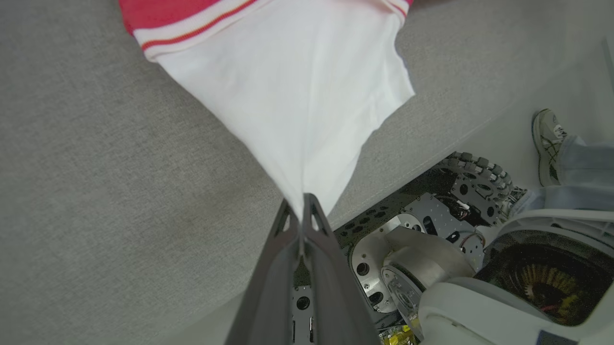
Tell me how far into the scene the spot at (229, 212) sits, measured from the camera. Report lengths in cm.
approx. 18.5 cm
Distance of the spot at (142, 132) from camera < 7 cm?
no
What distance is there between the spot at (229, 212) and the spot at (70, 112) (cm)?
approx. 12.1 cm
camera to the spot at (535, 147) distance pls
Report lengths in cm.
approx. 74.6 cm
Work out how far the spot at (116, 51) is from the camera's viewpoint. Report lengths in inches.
approx. 5.9 in
